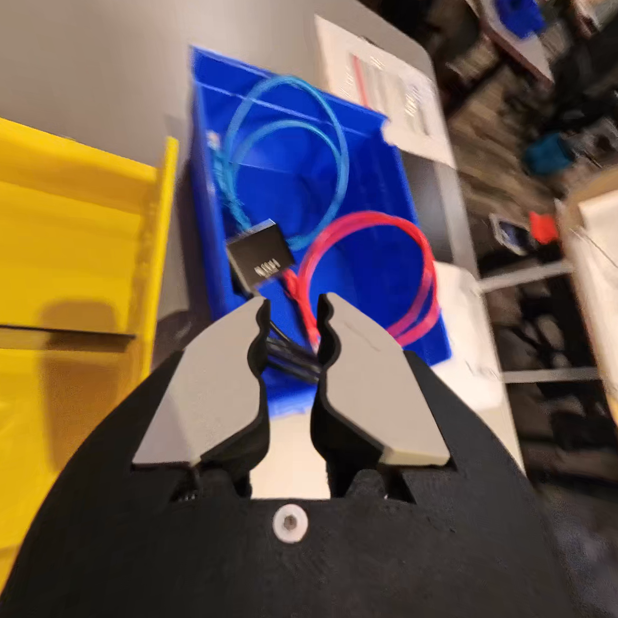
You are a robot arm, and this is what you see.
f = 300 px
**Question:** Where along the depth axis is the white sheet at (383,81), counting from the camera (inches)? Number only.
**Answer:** 21.9

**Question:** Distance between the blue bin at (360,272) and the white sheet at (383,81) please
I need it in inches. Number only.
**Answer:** 16.0

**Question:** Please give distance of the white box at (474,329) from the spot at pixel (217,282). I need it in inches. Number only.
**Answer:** 16.7

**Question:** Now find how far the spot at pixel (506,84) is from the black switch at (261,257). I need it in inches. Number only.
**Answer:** 189.3

